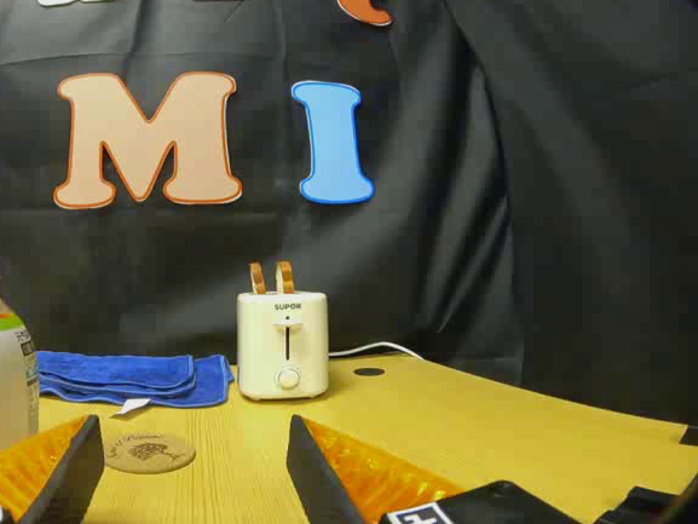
Comparing how far the surface at (286,72) and the surface at (87,358) are from the camera, the nearer is the surface at (87,358).
In this image, the depth of the surface at (528,344) is roughly 83.7 centimeters.
The range from the camera to the surface at (368,396) is 55.8 centimeters.
The camera is separated from the surface at (7,111) by 51.8 centimeters.
Looking at the surface at (151,397) and the surface at (513,151), the camera sits closer to the surface at (151,397).
A string stretched from the surface at (513,151) to the surface at (286,72) would measure 58.5 centimeters.
